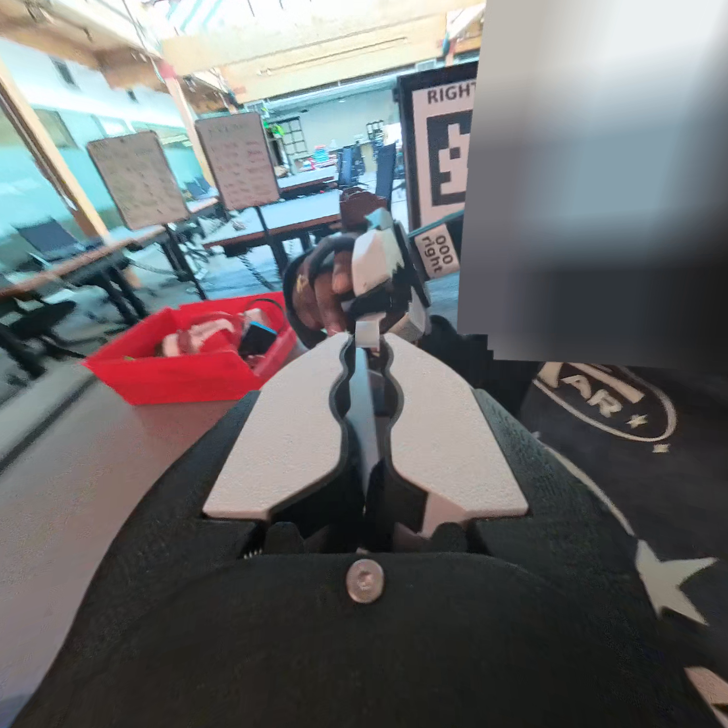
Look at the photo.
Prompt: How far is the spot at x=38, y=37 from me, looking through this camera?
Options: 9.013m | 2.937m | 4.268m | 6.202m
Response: 4.268m

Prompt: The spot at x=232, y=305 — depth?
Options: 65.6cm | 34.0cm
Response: 65.6cm

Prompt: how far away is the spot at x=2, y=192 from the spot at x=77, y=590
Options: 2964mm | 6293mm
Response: 6293mm

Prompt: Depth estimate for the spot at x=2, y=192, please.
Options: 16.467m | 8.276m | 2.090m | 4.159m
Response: 4.159m

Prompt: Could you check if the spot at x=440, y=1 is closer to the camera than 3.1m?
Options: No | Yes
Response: No

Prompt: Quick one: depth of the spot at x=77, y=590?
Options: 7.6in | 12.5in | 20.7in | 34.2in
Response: 12.5in

